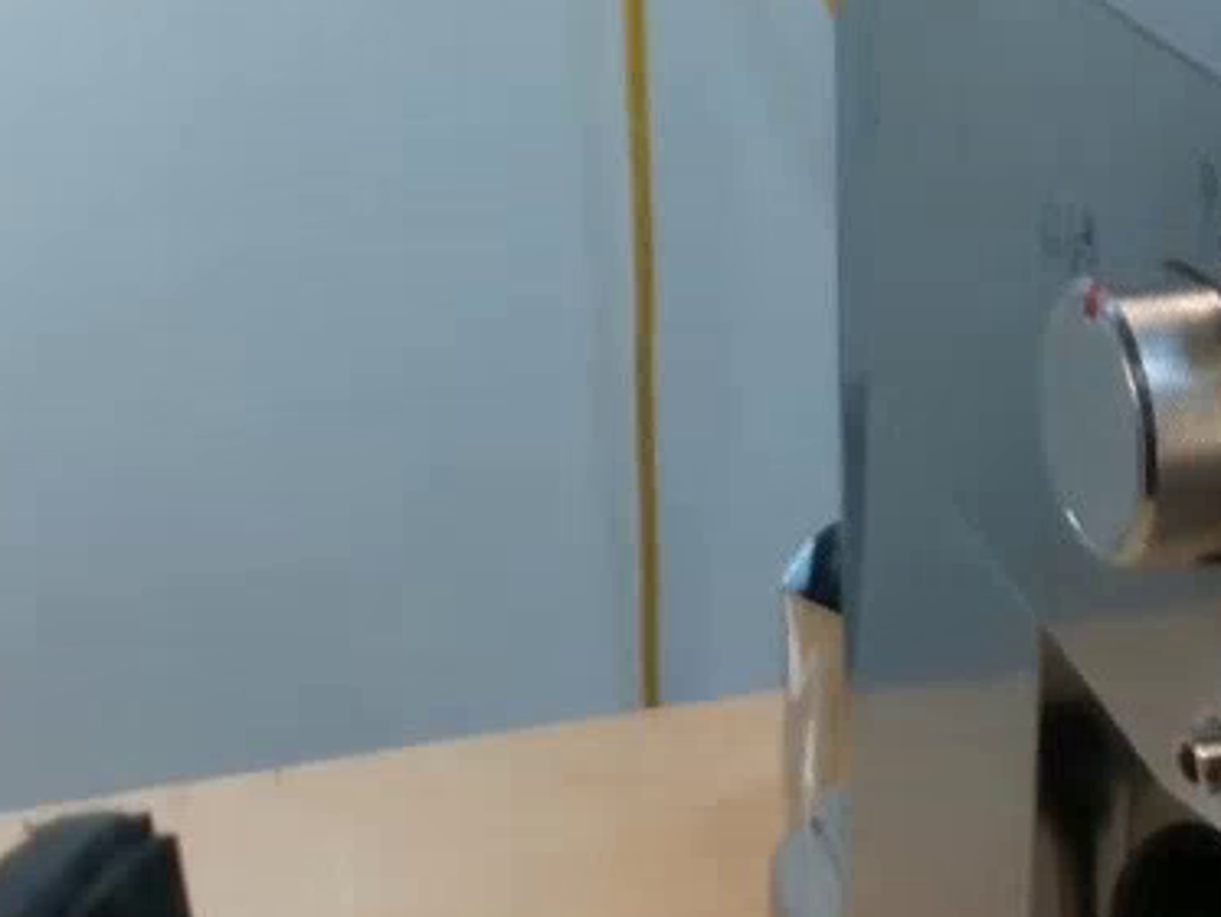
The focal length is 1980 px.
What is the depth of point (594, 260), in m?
1.103
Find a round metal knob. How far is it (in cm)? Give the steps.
Location: (1150, 388)
Opposite edges: (1142, 291), (1162, 566)
Size in the image = sqrt((1162 - 1142)^2 + (566 - 291)^2) = 276 px
Physical size ≈ 3.5 cm
Depth = focal length * physical size / size in the image = 1980 * 3.5 / 276 = 25.1 cm
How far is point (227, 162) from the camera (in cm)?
103.3
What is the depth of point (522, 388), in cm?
113.0
